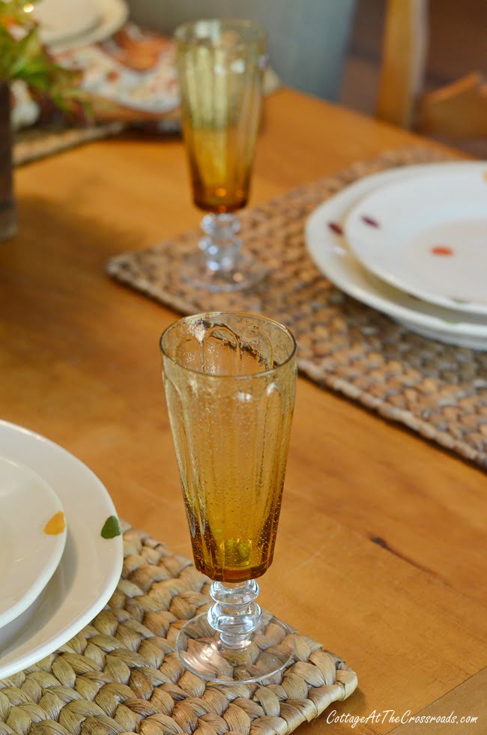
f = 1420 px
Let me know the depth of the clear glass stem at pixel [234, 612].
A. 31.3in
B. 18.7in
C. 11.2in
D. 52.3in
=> A.
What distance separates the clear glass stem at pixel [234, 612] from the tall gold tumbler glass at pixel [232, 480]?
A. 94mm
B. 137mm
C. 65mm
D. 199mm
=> A.
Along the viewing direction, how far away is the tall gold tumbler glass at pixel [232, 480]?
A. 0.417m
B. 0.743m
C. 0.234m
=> B.
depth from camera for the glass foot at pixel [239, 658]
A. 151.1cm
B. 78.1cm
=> B.
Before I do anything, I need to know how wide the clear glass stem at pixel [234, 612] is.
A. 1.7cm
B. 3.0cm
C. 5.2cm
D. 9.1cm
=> B.
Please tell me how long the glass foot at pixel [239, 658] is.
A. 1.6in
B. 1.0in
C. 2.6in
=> C.
